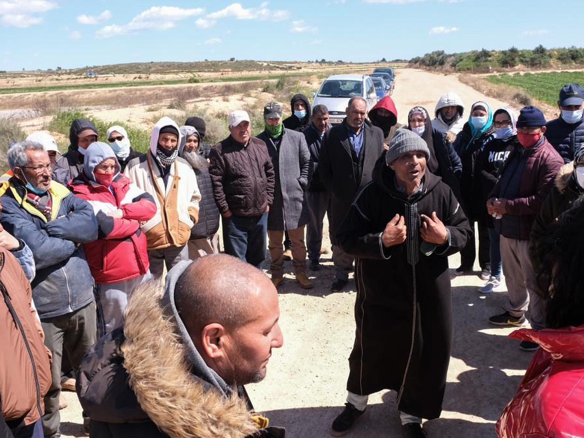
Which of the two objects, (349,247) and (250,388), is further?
(250,388)

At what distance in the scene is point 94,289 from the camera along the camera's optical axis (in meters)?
4.06

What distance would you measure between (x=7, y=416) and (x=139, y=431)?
1.39 m

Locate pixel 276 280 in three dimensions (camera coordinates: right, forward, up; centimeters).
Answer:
(-19, 618, -75)

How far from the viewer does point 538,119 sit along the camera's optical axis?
427cm

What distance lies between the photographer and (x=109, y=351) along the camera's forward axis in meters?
1.51

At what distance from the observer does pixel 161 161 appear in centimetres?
474

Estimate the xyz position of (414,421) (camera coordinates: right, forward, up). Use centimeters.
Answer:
(83, 341, -137)

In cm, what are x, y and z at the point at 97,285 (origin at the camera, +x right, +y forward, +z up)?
(-154, 407, -53)

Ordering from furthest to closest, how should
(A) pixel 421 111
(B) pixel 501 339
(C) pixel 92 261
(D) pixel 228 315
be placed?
(A) pixel 421 111
(B) pixel 501 339
(C) pixel 92 261
(D) pixel 228 315

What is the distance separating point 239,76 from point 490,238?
76817 millimetres

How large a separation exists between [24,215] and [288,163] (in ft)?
10.5

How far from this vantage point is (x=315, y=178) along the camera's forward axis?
6.32 meters

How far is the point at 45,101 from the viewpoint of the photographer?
1284 inches

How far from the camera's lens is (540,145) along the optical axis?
14.1 ft

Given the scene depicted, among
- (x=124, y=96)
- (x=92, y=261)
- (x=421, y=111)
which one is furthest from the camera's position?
(x=124, y=96)

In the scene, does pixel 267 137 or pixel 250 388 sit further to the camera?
pixel 267 137

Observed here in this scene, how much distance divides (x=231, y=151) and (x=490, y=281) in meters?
3.25

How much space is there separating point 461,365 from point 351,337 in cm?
110

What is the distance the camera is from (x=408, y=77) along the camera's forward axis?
184 feet

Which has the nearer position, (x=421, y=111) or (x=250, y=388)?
(x=250, y=388)

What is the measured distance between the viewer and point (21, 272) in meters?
2.84

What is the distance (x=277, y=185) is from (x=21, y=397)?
3.92 meters
